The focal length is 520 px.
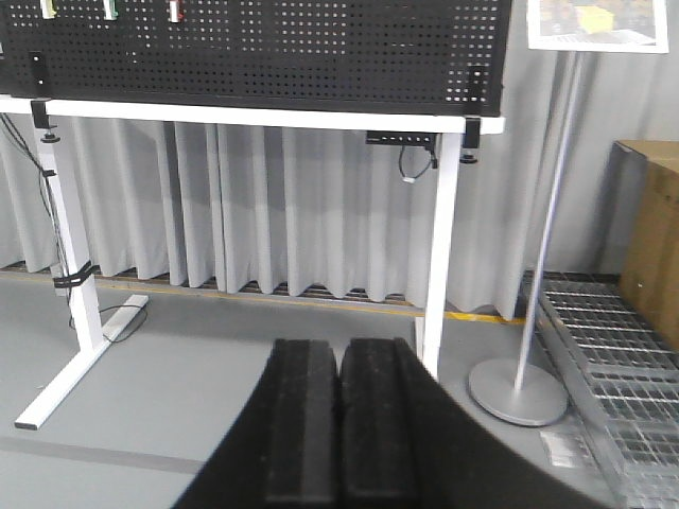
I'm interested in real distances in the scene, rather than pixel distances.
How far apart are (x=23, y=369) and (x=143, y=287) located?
0.540 metres

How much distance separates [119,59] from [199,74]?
16.2 cm

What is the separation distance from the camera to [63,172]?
1.426 m

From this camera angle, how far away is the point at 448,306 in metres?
1.966

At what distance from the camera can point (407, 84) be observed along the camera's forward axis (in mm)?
1009

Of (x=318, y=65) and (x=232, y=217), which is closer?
(x=318, y=65)

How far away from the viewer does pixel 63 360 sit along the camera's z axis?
64.15 inches

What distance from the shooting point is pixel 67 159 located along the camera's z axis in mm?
1434

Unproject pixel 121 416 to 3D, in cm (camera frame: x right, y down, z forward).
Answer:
(-57.6, 47.6, 141.3)

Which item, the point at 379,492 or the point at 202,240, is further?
the point at 202,240

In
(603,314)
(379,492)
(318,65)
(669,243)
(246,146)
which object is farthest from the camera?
(246,146)

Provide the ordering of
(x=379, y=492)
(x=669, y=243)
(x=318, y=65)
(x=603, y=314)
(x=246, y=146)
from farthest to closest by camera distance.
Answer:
(x=246, y=146)
(x=603, y=314)
(x=669, y=243)
(x=318, y=65)
(x=379, y=492)

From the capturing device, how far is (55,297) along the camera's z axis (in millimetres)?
1972

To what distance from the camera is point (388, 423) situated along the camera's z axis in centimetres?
8.6

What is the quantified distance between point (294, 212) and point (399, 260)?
424mm

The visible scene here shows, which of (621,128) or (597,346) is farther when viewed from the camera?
(621,128)

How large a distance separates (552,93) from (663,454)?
1.046 metres

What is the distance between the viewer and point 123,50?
3.403 feet

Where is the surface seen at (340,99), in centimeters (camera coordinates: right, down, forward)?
(0.6, -27.5, 103.2)

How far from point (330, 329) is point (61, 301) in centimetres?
100.0

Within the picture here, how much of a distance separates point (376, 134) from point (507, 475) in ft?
3.218

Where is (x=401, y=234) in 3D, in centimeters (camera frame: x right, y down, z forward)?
(23.1, -1.3, 188.0)

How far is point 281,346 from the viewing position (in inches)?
4.47
